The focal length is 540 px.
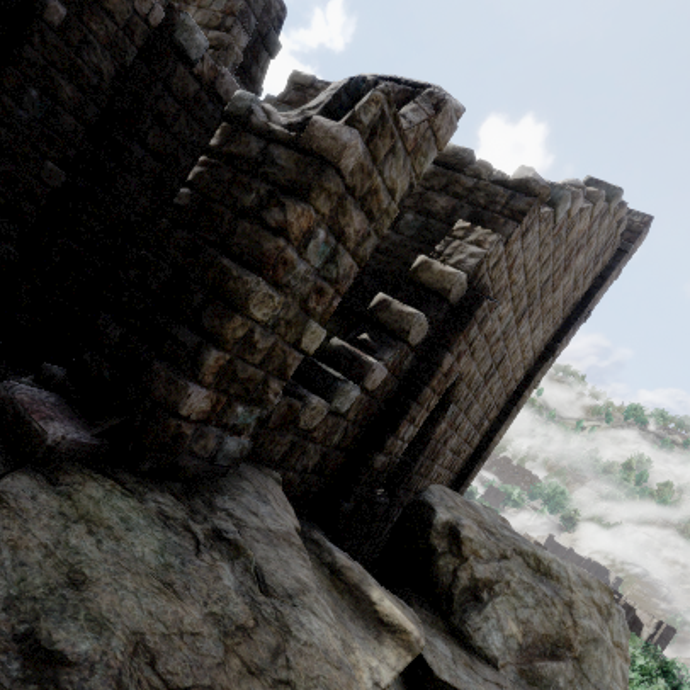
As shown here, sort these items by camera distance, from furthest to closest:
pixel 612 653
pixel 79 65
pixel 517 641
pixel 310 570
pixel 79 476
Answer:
1. pixel 612 653
2. pixel 517 641
3. pixel 79 65
4. pixel 310 570
5. pixel 79 476

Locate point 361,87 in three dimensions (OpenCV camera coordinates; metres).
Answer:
(0.12, -2.57, 5.76)

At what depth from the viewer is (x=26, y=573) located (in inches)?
99.3

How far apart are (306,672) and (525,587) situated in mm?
7634

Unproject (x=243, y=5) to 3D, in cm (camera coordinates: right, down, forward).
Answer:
(-261, -839, 1398)

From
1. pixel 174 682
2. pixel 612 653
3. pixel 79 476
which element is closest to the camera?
pixel 174 682

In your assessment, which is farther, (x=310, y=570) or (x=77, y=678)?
(x=310, y=570)

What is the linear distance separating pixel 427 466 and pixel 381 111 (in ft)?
35.4

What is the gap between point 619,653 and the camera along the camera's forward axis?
11.7 meters

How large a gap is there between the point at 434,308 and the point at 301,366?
2.50m

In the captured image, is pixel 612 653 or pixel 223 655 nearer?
pixel 223 655

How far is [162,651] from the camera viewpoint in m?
2.61

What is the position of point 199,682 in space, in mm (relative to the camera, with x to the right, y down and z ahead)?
(-745, 1731, 2593)

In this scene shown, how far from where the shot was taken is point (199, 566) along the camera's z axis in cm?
355

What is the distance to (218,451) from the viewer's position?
16.1 feet

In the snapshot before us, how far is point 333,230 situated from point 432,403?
5852mm

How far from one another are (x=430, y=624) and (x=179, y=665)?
6270 millimetres

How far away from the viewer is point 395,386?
8915 mm

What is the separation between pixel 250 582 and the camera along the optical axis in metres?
3.70

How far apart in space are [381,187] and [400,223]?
5.58 m

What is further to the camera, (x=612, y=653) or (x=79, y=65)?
(x=612, y=653)

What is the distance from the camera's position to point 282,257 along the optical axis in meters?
4.35

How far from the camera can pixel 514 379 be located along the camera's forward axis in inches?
666
